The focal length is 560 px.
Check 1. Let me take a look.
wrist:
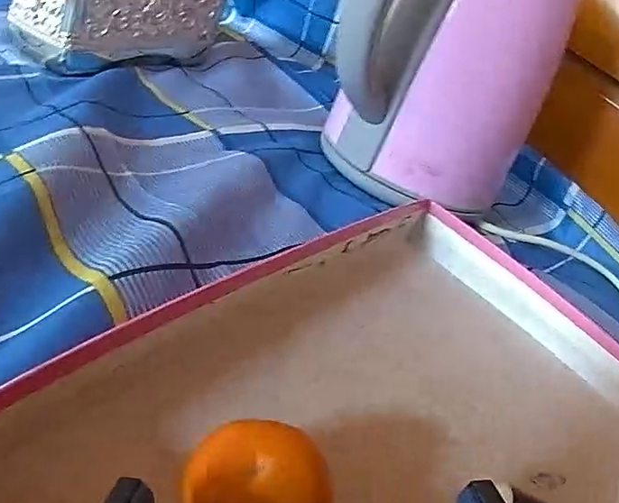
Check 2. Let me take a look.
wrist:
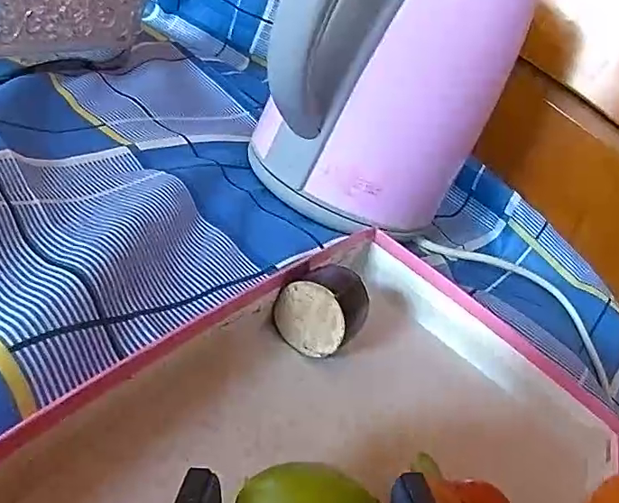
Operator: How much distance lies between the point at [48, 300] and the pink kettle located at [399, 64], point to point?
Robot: approx. 0.229 metres
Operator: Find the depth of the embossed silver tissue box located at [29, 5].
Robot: approx. 0.336 metres
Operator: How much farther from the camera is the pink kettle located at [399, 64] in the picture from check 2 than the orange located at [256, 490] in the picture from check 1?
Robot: 0.178 metres
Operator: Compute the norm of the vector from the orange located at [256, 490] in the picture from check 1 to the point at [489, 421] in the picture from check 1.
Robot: approx. 0.142 metres
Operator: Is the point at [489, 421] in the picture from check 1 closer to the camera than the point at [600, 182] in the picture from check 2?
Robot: yep
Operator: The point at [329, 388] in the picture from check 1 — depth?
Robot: approx. 0.213 metres
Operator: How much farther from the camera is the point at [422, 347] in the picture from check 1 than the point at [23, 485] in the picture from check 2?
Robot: 0.137 metres
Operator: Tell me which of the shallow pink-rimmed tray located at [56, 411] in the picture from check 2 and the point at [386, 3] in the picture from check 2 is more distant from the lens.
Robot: the point at [386, 3] in the picture from check 2
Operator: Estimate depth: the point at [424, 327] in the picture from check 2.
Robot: approx. 0.305 metres
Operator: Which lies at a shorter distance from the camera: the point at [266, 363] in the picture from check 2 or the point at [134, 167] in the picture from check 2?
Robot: the point at [266, 363] in the picture from check 2
